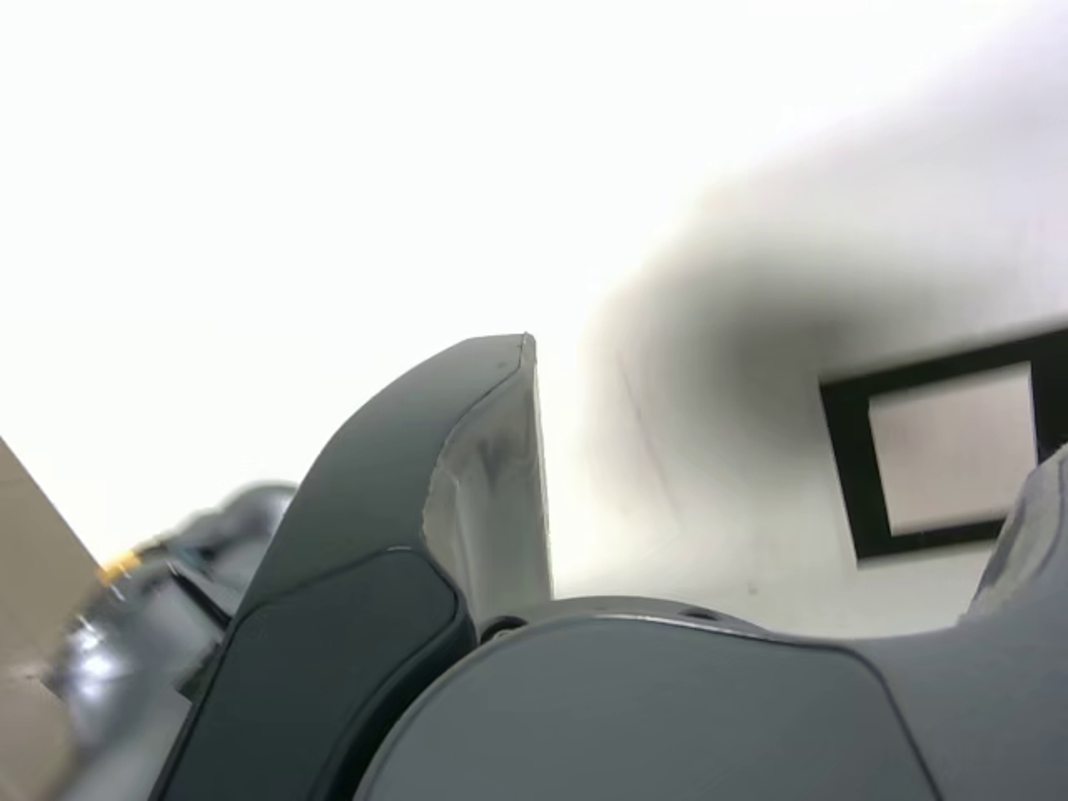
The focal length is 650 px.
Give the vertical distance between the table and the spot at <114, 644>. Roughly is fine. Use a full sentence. Relative to the table, the height of the spot at <114, 644> is 10 cm.
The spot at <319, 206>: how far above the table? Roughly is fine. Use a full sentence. Measured up from the table, the spot at <319, 206> is at 0 cm.
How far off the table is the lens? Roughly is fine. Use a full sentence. The camera is 28 cm above the table.
